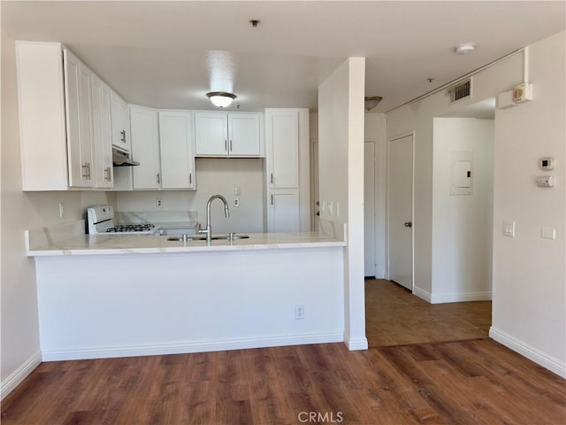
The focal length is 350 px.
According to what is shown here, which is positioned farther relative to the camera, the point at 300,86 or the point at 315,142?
the point at 315,142

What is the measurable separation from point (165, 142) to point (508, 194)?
3.82 metres

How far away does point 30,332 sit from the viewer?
259cm

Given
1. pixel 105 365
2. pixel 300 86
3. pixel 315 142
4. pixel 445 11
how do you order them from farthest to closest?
pixel 315 142, pixel 300 86, pixel 105 365, pixel 445 11

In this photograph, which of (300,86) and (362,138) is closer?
(362,138)

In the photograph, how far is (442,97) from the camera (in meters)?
3.75

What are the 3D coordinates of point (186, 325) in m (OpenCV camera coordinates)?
(-0.80, 0.93, 2.87)

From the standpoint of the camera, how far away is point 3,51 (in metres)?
2.29

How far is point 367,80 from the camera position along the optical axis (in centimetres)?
338

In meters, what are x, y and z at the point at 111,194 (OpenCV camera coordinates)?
(-2.31, -0.24, 4.70)

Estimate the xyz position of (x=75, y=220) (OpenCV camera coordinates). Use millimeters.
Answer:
(-2020, 82, 3400)

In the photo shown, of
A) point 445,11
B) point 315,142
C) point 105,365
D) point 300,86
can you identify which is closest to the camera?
point 445,11

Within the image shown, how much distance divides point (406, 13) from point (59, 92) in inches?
94.4

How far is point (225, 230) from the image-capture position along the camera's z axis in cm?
516

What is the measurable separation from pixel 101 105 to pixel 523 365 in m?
4.14

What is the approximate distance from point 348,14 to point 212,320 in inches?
95.9

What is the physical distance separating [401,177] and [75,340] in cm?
406

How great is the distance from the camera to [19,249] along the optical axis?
2447 mm

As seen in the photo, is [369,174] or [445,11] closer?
[445,11]

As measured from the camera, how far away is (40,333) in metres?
2.71

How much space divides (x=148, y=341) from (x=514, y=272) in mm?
3031

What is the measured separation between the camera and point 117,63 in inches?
113

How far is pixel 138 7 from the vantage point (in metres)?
1.95
